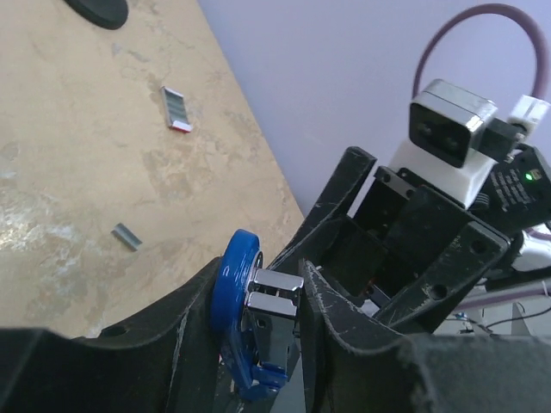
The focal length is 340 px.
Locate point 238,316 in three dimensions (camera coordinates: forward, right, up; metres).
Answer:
(0.117, -0.015, -0.037)

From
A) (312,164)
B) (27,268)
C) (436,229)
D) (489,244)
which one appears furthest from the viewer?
(312,164)

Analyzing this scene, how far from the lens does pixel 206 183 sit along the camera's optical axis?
21.81 inches

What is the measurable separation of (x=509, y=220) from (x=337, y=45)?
0.584m

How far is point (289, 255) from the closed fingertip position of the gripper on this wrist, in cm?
6.8

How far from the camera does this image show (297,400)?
0.545 metres

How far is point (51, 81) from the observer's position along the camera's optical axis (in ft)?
1.239

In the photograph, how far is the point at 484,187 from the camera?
0.250 metres

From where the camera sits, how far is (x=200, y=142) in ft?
1.894

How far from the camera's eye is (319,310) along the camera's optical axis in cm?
8.8

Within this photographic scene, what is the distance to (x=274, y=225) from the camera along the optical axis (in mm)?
696

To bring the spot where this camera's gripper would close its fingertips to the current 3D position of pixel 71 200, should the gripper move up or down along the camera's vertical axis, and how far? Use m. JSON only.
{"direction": "up", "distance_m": 0.034}

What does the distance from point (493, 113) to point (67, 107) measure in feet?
1.381

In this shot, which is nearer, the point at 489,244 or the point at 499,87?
the point at 489,244

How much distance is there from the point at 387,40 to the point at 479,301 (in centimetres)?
57.3

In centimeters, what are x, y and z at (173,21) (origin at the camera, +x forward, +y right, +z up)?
(63.3, -20.5, 35.7)

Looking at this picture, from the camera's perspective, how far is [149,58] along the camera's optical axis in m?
0.539

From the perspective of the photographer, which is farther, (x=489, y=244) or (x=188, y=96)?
(x=188, y=96)

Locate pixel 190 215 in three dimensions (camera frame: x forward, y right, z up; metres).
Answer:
(0.498, -0.134, -0.009)

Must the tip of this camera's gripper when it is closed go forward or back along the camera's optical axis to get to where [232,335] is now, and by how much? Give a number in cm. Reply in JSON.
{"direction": "back", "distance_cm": 3.1}

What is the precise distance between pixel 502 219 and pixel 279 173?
58.7 cm

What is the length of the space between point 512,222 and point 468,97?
11.3 centimetres

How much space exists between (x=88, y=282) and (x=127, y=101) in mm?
259

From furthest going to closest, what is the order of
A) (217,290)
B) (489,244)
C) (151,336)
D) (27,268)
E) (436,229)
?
1. (27,268)
2. (436,229)
3. (489,244)
4. (217,290)
5. (151,336)

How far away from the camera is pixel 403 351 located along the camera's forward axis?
36mm

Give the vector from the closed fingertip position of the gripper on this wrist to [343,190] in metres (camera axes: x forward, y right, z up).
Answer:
(0.077, 0.050, 0.037)
